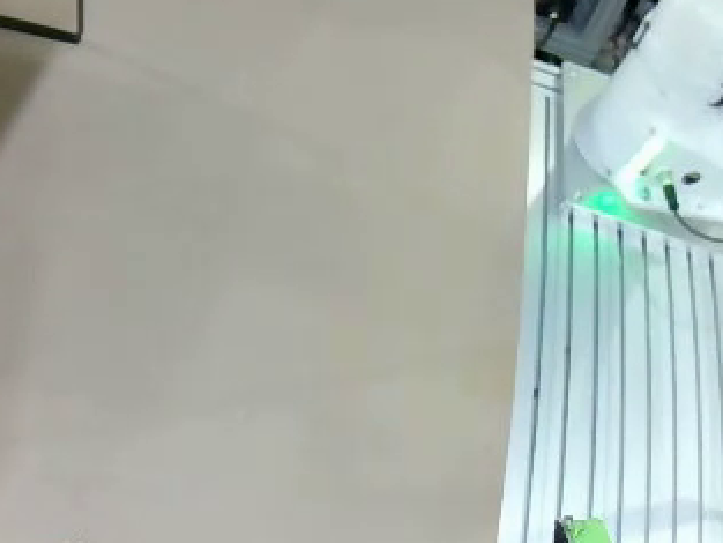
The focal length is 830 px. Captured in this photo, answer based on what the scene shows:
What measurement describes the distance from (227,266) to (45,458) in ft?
0.608

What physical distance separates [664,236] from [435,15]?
1.183ft

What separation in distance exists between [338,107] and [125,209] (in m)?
0.209

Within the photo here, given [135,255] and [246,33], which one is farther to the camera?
[246,33]

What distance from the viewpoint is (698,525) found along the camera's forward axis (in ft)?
2.358

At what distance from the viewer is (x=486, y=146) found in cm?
71.2

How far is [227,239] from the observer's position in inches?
23.19

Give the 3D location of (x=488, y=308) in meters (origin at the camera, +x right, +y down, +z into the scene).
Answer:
(0.094, 0.027, 0.614)

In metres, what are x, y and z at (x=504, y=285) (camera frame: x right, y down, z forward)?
(0.109, 0.010, 0.629)

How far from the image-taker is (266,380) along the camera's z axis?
1.757 feet

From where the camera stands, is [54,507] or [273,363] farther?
[273,363]

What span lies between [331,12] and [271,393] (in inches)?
15.78

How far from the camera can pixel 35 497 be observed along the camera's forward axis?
451 millimetres

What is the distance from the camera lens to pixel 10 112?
607mm

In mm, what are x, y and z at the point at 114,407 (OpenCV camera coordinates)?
(-152, 84, 496)

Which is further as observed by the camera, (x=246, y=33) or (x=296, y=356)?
(x=246, y=33)

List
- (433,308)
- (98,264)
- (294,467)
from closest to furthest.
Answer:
1. (294,467)
2. (98,264)
3. (433,308)

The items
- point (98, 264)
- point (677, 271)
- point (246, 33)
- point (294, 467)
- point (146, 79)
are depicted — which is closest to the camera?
point (294, 467)

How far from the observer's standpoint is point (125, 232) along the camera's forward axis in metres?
0.570

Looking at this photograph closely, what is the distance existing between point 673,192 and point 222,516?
0.639 meters

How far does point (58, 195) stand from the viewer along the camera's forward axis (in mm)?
575

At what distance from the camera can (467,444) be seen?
1.786 ft

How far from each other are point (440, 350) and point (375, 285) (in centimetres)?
6.6
